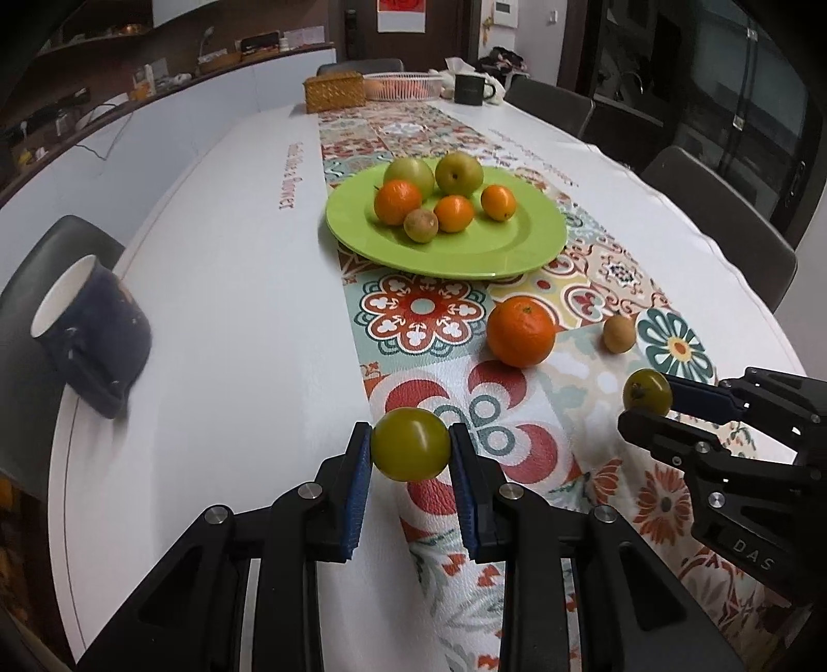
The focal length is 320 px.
If an editor dragged the two together until they overlapped, respecting occlusion by depth, which of the green tomato @ <411, 451> or the black mug @ <471, 89> would stay fully visible?
Answer: the green tomato
Would pulling the brown fruit @ <619, 335> to the right bring it closer to the centre of the photo?
Answer: no
If you cropped rows off the top of the photo one at a time, which of the black mug @ <471, 89> or the brown fruit @ <619, 335> would disappear first?
Answer: the black mug
After releasing the green tomato @ <411, 451>, which way in the camera image should the wrist move to get to the brown fruit @ <619, 335>, left or right?
Answer: right
